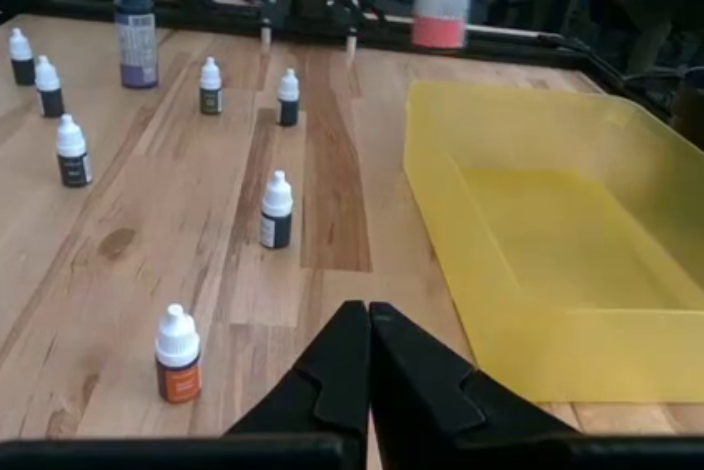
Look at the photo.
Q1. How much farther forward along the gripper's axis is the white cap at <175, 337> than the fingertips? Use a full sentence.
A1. The fingertips would draw level with the white cap at <175, 337> after a forward move of 9.9 centimeters.

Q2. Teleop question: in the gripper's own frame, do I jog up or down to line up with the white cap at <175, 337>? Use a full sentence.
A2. For pointing at the white cap at <175, 337>, the required vertical shift in the gripper's own frame is down.

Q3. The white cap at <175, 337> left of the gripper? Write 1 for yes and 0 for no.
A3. 1

